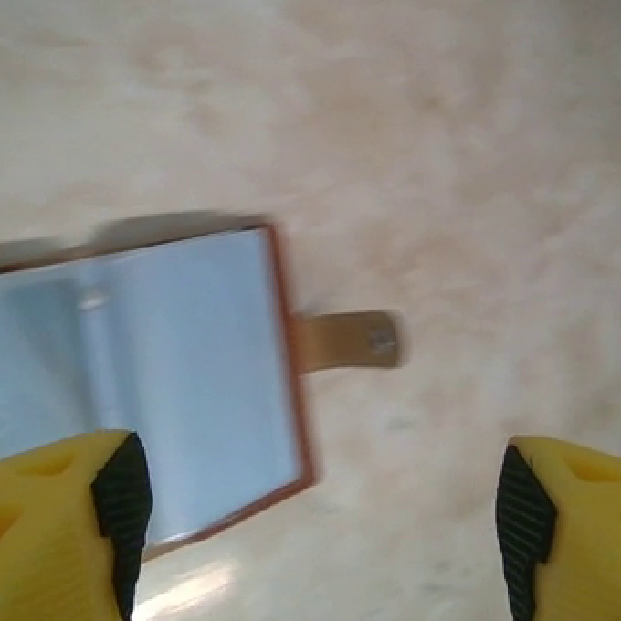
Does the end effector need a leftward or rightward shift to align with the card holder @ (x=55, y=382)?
left
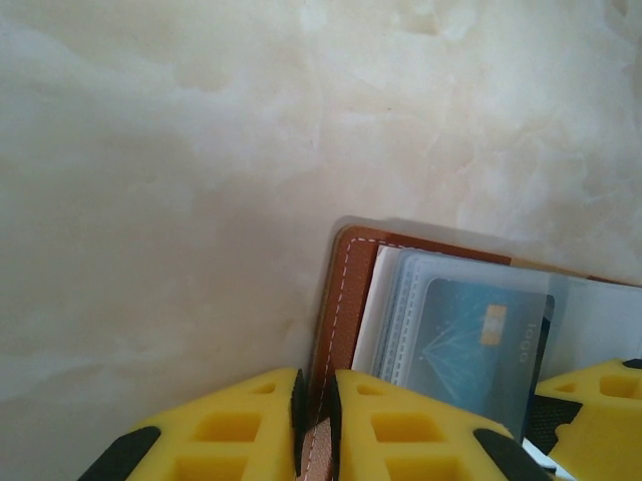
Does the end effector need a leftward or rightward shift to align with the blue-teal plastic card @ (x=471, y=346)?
right
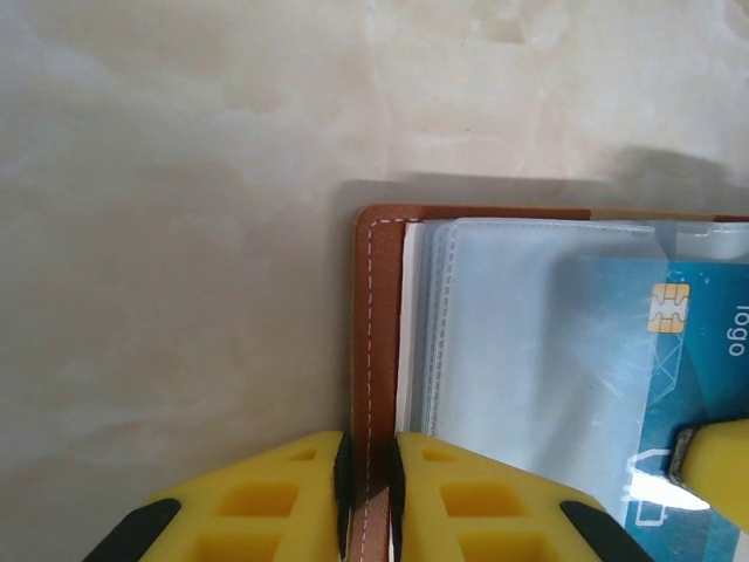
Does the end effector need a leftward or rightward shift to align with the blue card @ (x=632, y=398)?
right
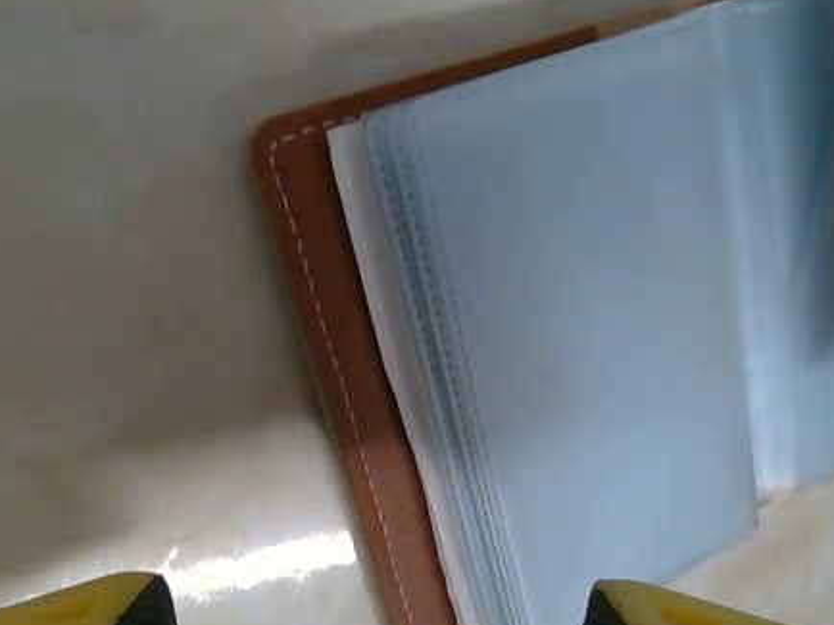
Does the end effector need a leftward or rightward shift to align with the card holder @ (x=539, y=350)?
right
